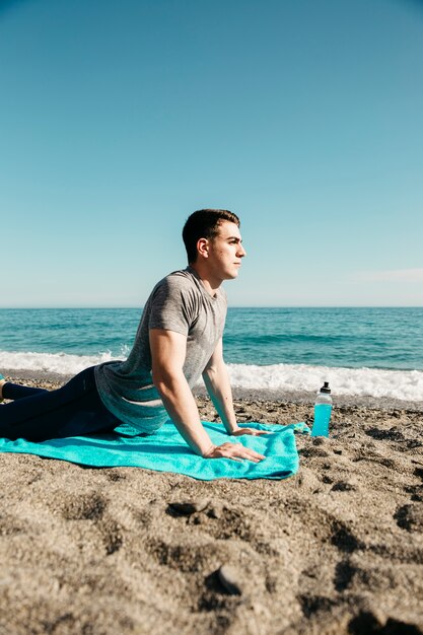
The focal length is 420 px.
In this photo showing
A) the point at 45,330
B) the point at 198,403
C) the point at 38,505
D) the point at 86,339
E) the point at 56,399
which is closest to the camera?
the point at 38,505

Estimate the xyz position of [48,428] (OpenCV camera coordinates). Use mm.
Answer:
(-1349, 918, 3439)

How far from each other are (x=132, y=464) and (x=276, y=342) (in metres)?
20.3

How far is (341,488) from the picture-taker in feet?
8.87

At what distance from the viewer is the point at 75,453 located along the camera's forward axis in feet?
10.1

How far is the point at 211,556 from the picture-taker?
1839 mm

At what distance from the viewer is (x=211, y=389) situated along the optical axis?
3963mm

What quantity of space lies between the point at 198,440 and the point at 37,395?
1415 millimetres

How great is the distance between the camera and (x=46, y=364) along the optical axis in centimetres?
1291

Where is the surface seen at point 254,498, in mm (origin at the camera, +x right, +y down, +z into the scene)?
(253, 1077, 2477)

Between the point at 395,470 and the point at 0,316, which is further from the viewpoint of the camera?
the point at 0,316

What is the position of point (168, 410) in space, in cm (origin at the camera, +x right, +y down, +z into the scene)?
(-30, 65, 292)

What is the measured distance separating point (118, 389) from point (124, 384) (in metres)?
0.07

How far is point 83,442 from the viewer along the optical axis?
334 centimetres

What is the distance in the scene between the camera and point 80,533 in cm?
200

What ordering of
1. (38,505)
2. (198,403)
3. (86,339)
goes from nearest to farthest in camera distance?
(38,505) < (198,403) < (86,339)

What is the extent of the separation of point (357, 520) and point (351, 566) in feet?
1.42

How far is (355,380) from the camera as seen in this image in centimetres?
927

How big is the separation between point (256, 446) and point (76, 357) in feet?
42.0

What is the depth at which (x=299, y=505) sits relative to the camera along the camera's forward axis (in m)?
2.34

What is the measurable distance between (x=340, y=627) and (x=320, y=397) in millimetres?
3037

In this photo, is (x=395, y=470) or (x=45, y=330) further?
(x=45, y=330)

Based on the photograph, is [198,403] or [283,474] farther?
[198,403]
